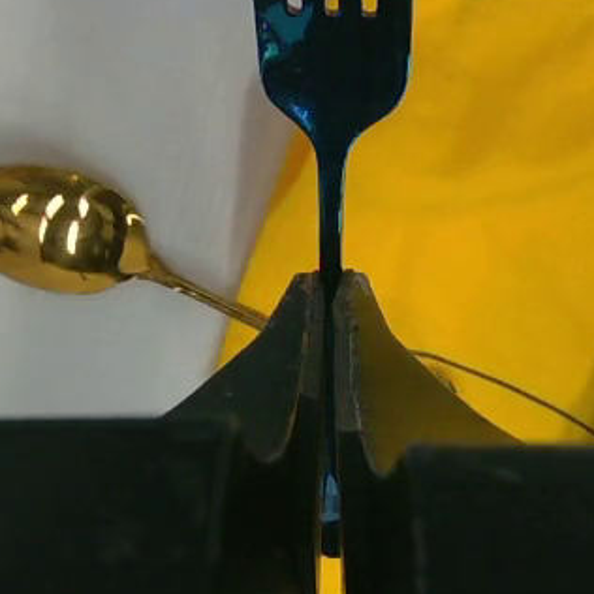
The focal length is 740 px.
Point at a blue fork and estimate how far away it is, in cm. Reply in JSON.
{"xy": [335, 64], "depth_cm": 13.3}
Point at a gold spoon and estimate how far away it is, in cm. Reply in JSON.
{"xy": [49, 226], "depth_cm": 23.3}
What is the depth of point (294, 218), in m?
0.27
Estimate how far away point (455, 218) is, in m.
0.28
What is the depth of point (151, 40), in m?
0.24
